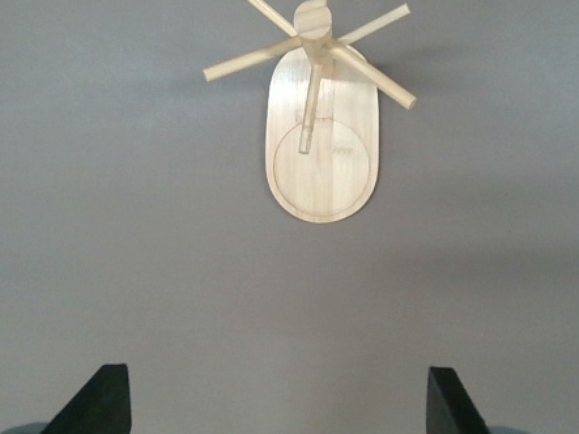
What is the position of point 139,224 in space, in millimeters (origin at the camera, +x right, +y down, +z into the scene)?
(-194, 9, 664)

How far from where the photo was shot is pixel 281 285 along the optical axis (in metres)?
0.661

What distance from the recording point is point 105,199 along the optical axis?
66.2 cm

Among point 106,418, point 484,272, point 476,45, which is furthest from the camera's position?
point 484,272

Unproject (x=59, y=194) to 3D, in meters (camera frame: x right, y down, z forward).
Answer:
(-0.298, -0.030, 0.666)

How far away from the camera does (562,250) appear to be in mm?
618

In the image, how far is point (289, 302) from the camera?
2.180ft

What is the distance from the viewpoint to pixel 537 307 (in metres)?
0.635

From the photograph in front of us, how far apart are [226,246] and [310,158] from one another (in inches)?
6.18

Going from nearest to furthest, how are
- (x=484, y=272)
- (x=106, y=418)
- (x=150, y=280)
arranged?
(x=106, y=418) → (x=484, y=272) → (x=150, y=280)

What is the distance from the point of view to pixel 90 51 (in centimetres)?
62.9

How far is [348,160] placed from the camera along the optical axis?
61.4 centimetres

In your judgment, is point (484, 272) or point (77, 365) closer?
point (484, 272)

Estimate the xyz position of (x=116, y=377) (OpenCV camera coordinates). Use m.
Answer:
(-0.048, 0.045, 0.144)

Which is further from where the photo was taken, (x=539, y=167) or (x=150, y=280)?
(x=150, y=280)

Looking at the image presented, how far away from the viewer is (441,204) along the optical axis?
2.040 ft

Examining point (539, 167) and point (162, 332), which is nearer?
point (539, 167)

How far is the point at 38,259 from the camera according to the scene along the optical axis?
68.5 cm

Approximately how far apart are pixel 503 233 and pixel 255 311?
332 millimetres

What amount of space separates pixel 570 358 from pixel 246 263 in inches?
17.27

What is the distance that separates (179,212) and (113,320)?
7.02 inches

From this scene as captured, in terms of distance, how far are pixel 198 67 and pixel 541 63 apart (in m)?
0.412

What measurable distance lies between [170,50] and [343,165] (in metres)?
0.254
